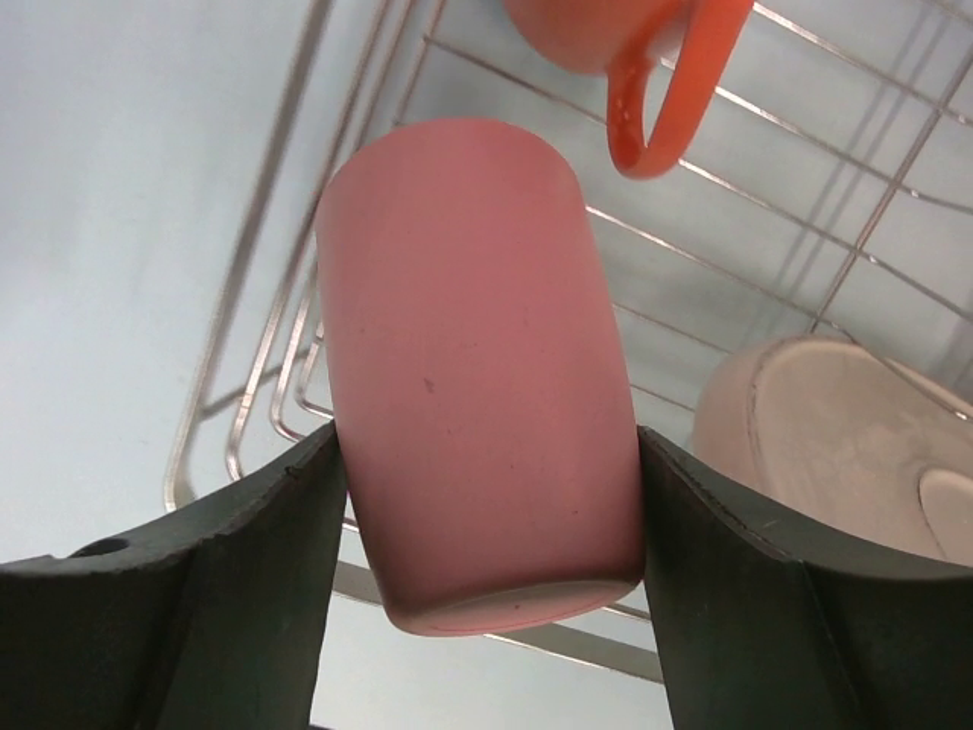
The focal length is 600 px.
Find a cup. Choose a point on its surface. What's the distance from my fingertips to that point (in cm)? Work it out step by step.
Where the fingertips would meet: at (488, 436), depth ~ 14.9 cm
Cup: at (481, 396), depth ~ 11.1 cm
Ahead = object depth - fingertip depth = 11.1 - 14.9 = -3.8 cm
Right of the fingertips ~ -0.1 cm
Down from the fingertips ~ -1.2 cm
Total distance = sqrt(ahead**2 + right**2 + down**2) = sqrt((-3.8)**2 + (-0.1)**2 + (-1.2)**2) = 4.0 cm
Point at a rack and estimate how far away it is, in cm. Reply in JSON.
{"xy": [674, 266], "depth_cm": 26.5}
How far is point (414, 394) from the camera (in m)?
0.11
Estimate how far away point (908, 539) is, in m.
0.17
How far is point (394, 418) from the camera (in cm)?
11.4
